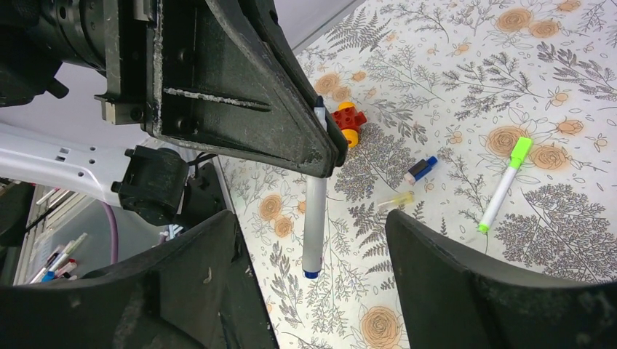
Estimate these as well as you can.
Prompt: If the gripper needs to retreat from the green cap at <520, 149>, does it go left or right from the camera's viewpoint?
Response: left

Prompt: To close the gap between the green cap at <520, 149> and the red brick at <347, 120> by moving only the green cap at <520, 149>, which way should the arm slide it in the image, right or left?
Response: left

